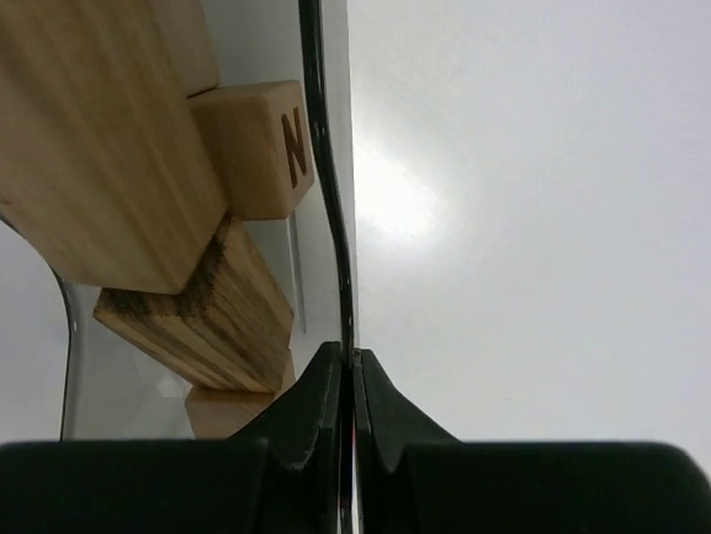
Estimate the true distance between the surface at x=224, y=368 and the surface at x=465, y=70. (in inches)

Estimated: 6.3 inches.

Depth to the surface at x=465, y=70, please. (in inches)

About 8.4 inches.

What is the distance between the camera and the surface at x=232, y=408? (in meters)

Around 0.152 meters.

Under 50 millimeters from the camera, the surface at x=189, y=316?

No

